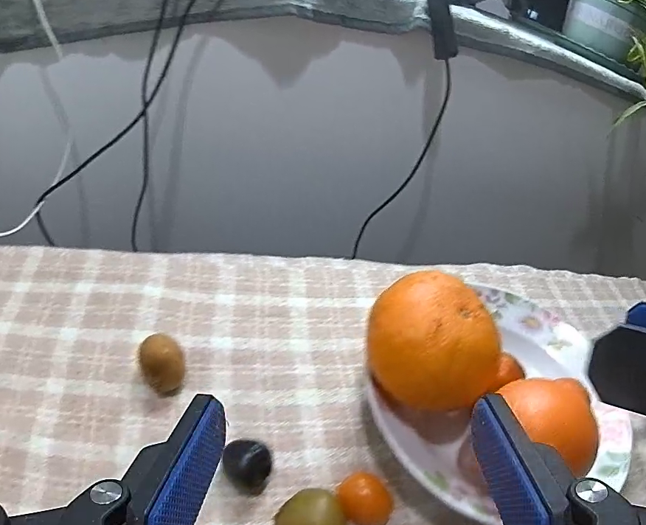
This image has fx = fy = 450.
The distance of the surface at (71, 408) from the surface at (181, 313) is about 4 in.
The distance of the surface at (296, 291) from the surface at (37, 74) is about 13 in.
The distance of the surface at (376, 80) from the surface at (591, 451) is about 14 in.
